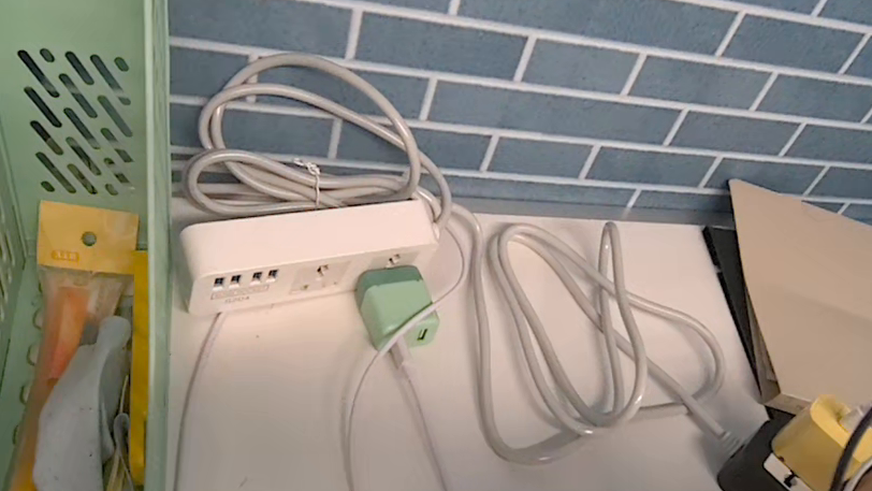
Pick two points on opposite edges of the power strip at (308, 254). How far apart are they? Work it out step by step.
Real span ≈ 5.2 cm
Edges: (301, 212), (315, 296)
Span in pixels = √((315 - 301)² + (296 - 212)²) = 85 px
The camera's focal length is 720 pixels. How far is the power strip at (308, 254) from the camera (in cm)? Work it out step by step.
Depth = focal length × real span / span in pixels = 720 × 5.2 / 85 = 44.0 cm
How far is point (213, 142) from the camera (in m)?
0.491
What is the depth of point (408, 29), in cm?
48.3
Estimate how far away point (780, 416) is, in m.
0.508
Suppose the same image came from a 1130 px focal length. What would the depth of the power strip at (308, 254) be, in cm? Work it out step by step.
Depth = focal length × real span / span in pixels = 1130 × 5.2 / 85 = 69.1 cm
